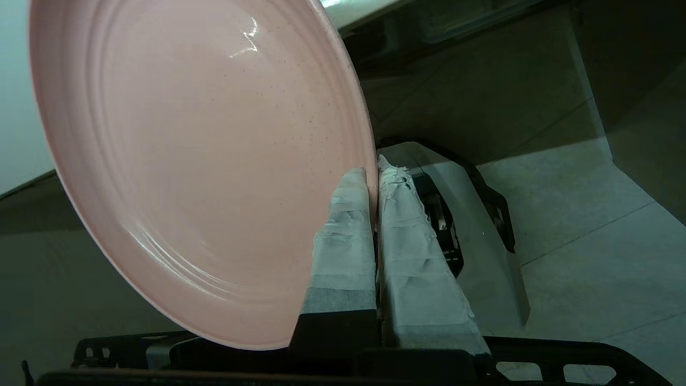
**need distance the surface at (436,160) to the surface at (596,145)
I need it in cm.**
Straight line: 48.5 centimeters.

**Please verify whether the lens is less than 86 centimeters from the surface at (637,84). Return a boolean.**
True

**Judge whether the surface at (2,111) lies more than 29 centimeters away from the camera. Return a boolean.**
True

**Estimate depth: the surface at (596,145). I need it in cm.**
Close to 97.9 centimeters.

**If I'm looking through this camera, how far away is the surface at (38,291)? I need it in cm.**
The surface at (38,291) sits about 87.2 centimeters away.

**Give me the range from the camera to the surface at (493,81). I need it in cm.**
The camera is 102.2 centimeters from the surface at (493,81).

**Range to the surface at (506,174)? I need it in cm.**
Close to 110.8 centimeters.

